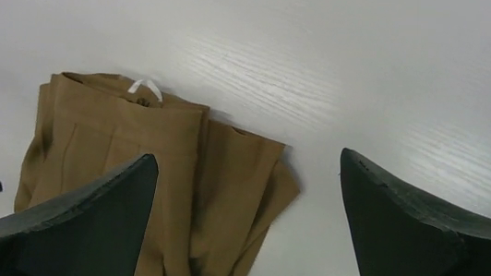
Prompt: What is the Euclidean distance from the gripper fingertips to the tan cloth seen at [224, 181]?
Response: 21.4 cm

